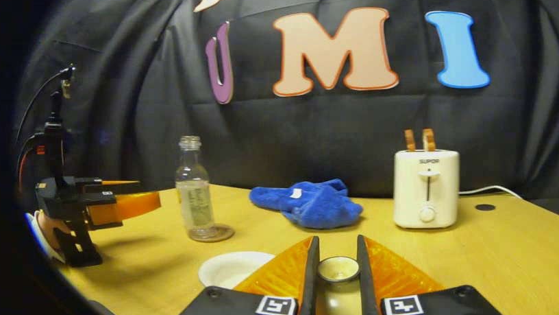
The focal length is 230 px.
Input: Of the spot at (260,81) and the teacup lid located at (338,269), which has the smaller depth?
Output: Pretty sure it's the teacup lid located at (338,269).
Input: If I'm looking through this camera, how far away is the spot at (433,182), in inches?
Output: It's about 12.7 inches away.
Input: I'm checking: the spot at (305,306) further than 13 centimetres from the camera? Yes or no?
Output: No.
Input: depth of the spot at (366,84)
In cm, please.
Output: 58.1 centimetres from the camera.
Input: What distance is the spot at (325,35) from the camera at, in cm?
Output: Looks like 60.3 centimetres.
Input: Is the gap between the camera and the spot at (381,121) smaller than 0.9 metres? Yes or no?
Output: Yes.
